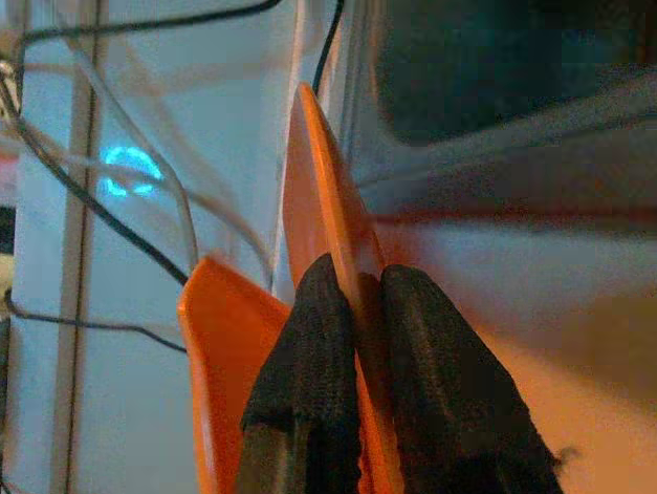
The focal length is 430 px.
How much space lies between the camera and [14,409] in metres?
0.333

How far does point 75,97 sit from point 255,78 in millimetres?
141

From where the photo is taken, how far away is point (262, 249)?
0.386 meters

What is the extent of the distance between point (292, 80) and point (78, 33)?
0.167m

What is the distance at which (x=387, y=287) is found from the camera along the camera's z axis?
0.086m

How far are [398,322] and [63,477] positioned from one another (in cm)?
41.1

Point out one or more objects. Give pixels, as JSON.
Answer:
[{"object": "bowl", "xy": [218, 342]}]

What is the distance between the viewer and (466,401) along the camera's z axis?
6.0 cm

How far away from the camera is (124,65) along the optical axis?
0.339 metres

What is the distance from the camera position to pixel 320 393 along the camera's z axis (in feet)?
0.201

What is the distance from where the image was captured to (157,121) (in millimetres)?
352

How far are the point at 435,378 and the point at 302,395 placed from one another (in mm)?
20

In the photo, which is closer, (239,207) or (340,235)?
(340,235)

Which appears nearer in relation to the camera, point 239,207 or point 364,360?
point 364,360

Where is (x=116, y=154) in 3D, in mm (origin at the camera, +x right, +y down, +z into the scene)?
(-170, -74, 343)

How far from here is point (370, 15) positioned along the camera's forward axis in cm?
29.9

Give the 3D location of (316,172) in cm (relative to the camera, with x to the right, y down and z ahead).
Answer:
(-0.3, -1.7, 10.0)

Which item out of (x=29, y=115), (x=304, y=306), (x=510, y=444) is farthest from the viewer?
(x=29, y=115)
